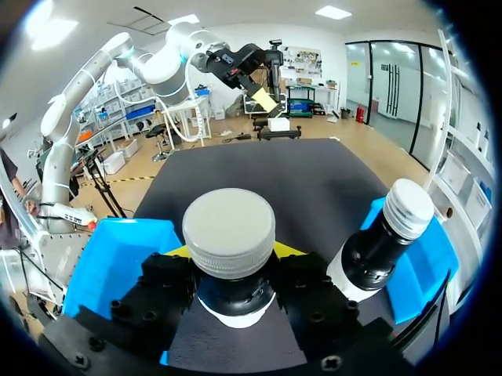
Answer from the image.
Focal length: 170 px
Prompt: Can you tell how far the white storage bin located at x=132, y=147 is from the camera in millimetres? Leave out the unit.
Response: 2567

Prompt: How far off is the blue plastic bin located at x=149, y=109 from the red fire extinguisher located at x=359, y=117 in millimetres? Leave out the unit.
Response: 5237

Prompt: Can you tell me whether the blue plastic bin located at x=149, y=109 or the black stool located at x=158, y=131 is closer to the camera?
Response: black stool

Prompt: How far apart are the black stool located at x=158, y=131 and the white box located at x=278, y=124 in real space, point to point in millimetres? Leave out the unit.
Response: 1775

